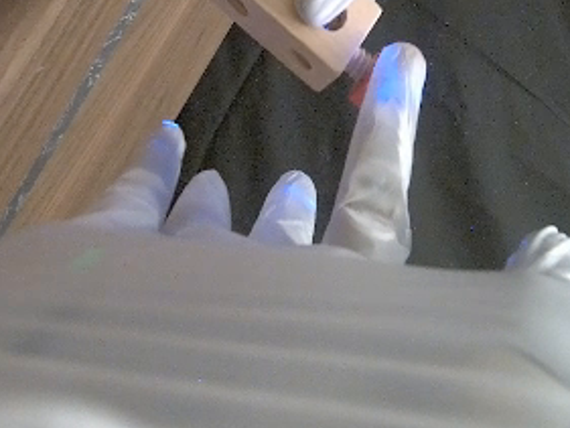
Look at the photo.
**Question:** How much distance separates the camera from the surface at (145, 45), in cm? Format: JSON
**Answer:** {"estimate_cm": 40.5}

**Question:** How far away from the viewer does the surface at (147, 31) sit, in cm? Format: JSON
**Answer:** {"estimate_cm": 39.2}

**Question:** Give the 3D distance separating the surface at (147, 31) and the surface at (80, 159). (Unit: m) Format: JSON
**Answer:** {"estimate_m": 0.122}

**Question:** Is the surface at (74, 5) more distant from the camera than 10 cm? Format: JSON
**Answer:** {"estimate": true}

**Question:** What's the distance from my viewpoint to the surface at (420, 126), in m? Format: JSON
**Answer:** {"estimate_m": 0.621}

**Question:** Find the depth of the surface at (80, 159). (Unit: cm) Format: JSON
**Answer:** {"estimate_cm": 41.4}

